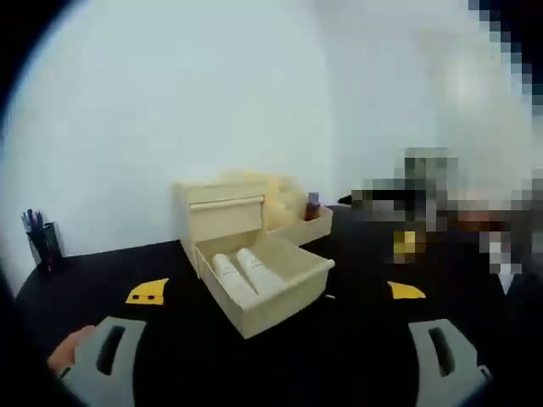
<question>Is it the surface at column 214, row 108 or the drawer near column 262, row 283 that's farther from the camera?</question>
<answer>The surface at column 214, row 108</answer>
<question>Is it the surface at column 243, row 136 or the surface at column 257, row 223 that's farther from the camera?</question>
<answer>The surface at column 243, row 136</answer>
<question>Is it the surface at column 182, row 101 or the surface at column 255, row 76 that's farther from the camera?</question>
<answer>The surface at column 255, row 76</answer>
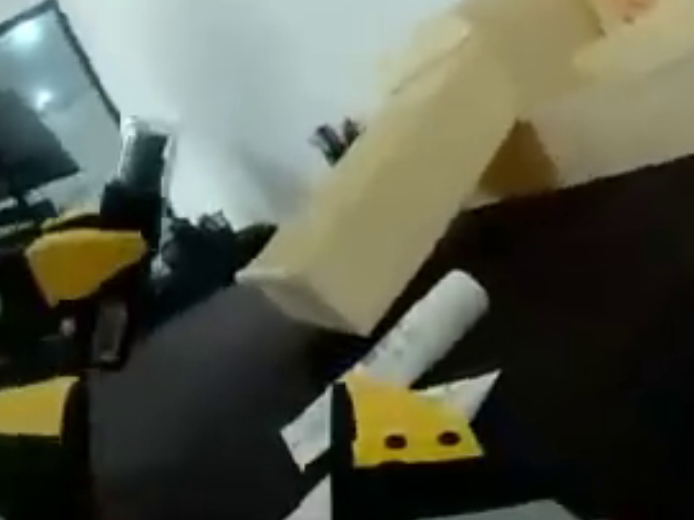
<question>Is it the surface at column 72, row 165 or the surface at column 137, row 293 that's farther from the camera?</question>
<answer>The surface at column 72, row 165</answer>
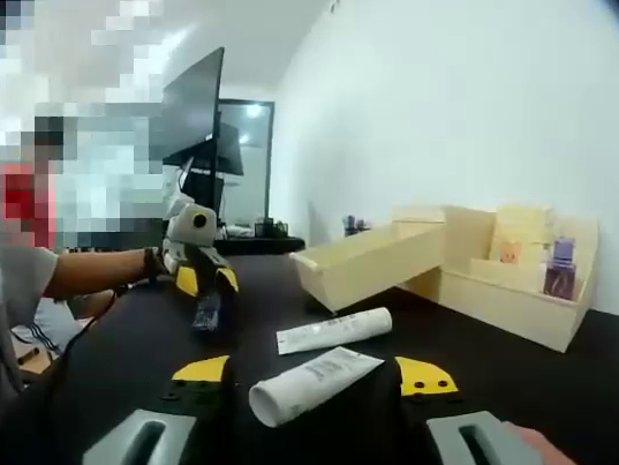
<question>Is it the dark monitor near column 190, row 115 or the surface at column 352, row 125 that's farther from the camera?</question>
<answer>The surface at column 352, row 125</answer>
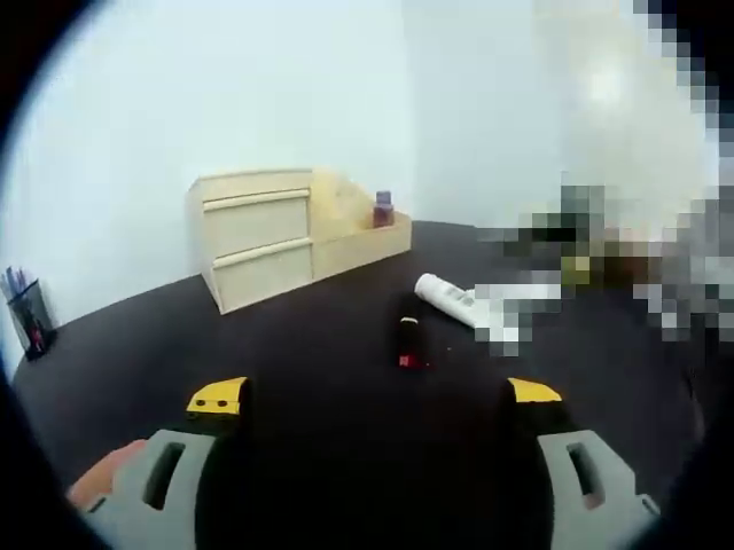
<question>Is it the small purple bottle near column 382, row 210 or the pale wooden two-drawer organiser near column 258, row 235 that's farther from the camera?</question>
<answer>The small purple bottle</answer>
